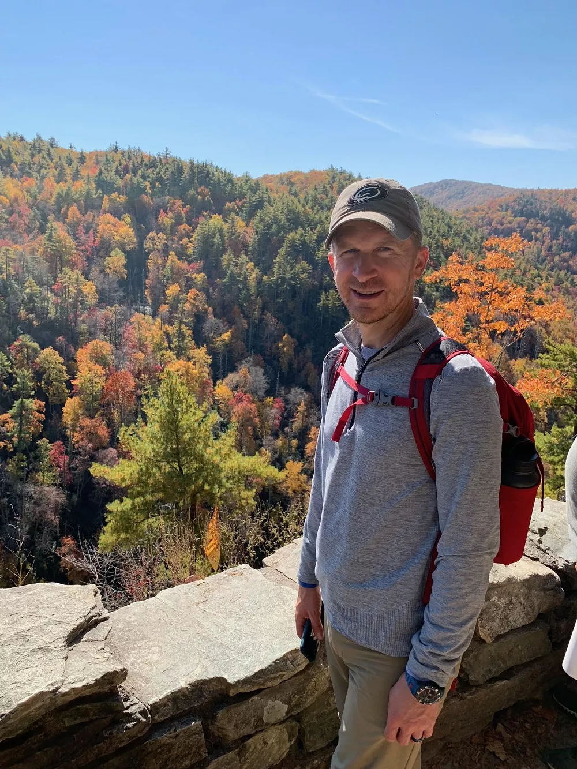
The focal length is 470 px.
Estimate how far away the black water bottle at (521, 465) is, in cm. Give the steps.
Edge pixels: (521, 436), (521, 489)
Physical size: about 11.3 cm
Size in pixels = 489 - 436 = 53 px
Distance = focal length * physical size / size in pixels = 470 * 11.3 / 53 = 100.2 cm
